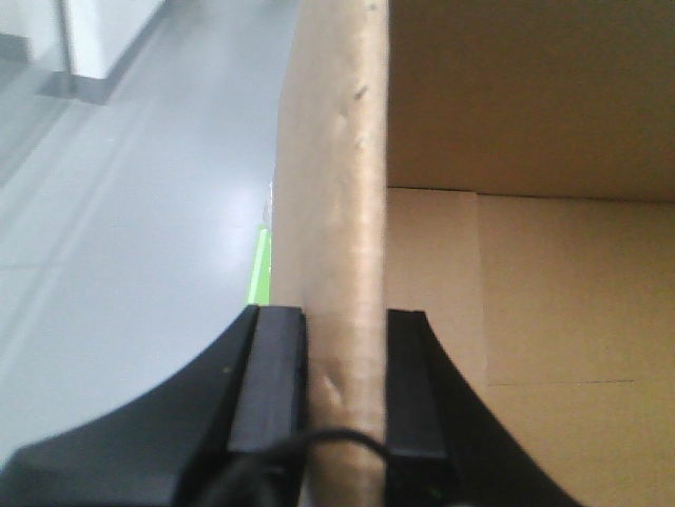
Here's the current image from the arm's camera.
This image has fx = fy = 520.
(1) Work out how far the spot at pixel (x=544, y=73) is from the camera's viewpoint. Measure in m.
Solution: It's 0.225 m away.
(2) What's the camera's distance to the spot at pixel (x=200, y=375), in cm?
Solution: About 8.1 cm from the camera.
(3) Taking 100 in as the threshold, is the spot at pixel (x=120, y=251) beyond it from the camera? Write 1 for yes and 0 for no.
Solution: 0
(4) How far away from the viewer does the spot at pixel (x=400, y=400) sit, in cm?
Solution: I'd say 8.1 cm.
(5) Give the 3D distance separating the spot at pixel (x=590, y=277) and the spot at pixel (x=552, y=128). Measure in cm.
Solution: Around 14.6 cm, point to point.
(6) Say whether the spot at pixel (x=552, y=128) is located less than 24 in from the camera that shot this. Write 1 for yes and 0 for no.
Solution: 1
